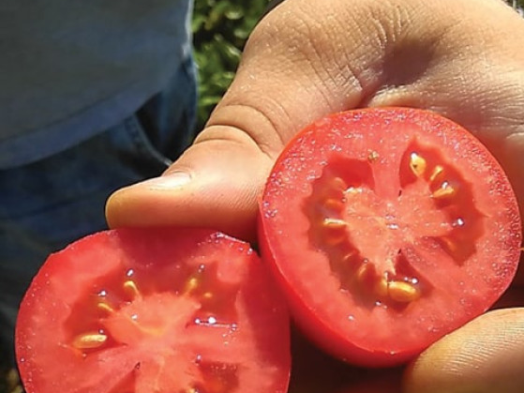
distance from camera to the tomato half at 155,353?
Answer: Approx. 29.9 centimetres
